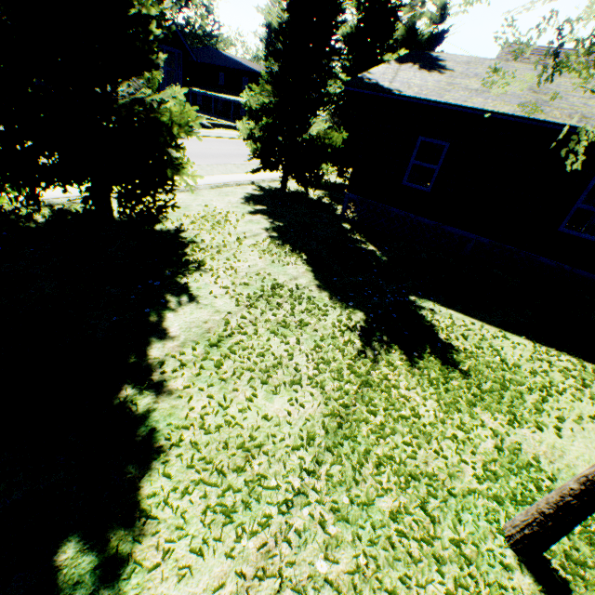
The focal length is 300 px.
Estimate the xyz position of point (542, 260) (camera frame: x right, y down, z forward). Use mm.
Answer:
(7848, -1177, 9531)

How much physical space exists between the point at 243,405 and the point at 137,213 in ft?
17.0

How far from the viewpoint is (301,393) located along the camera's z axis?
4.41m

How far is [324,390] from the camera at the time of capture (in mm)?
4531

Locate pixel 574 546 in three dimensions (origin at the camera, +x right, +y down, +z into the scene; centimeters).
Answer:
(308, 277, 331)

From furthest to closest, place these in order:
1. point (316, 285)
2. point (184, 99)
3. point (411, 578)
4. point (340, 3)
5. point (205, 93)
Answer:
1. point (205, 93)
2. point (340, 3)
3. point (184, 99)
4. point (316, 285)
5. point (411, 578)

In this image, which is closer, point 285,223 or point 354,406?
point 354,406

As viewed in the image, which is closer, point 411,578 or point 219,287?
point 411,578

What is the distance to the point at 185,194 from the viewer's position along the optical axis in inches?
443

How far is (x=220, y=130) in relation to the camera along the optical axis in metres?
33.7

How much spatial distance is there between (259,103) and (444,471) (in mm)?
13923

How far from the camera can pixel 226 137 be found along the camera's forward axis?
90.9 ft

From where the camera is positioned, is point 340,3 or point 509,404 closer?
point 509,404

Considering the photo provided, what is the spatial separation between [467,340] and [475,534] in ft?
13.2

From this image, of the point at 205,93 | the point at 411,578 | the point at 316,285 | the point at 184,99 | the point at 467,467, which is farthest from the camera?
the point at 205,93

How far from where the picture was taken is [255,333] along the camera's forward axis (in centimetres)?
529

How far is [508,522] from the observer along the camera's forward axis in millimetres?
3318

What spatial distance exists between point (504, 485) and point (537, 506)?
835mm

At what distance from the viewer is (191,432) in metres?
3.59

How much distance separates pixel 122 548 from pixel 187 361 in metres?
2.27

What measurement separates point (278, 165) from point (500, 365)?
10.7 metres

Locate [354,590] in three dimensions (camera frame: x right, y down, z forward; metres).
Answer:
(0.51, 2.62, 2.66)

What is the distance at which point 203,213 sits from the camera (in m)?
9.95
